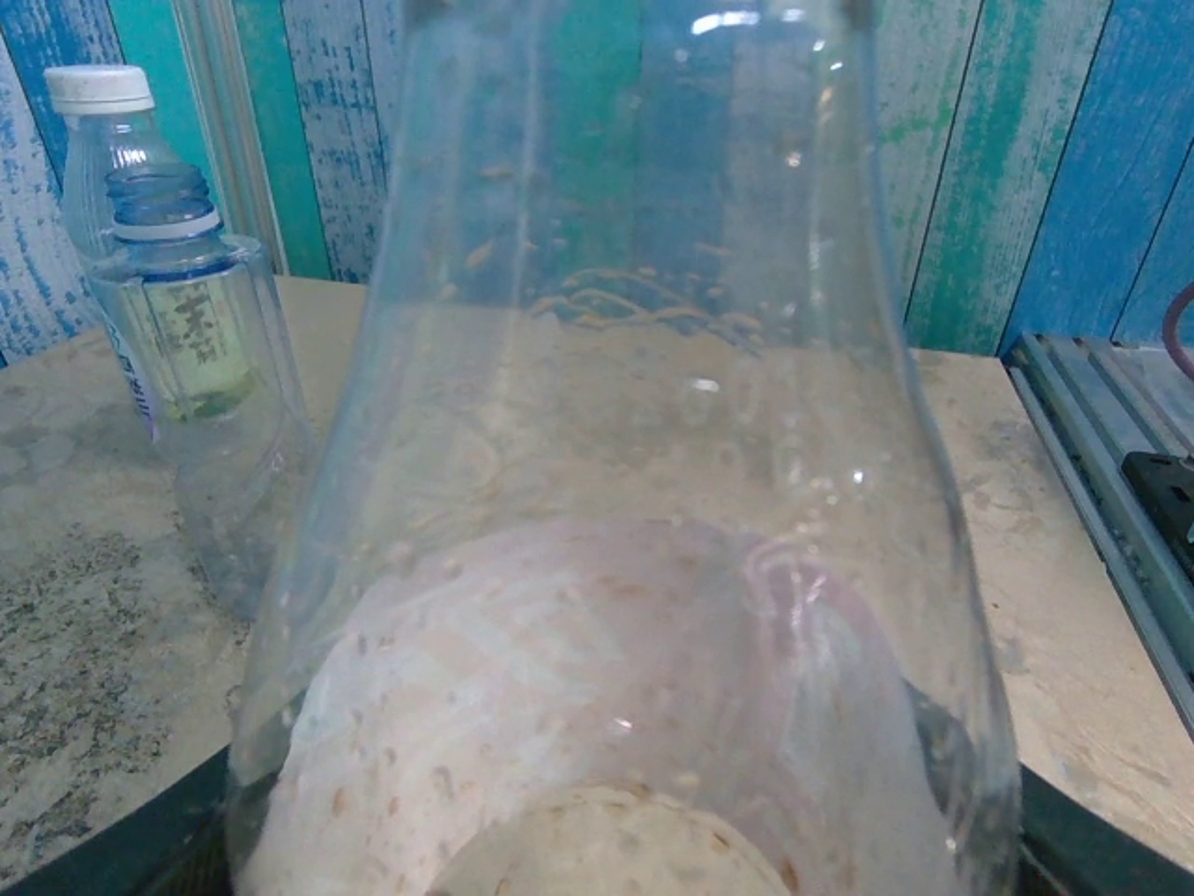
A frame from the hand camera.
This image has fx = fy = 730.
<question>Answer with the object that is smaller in real life, the bottle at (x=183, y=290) or the white cap at (x=81, y=88).</question>
<answer>The white cap</answer>
<question>Ignoring left and right, is the white cap at (x=81, y=88) up or down from the bottle in the picture?</question>
<answer>Up</answer>
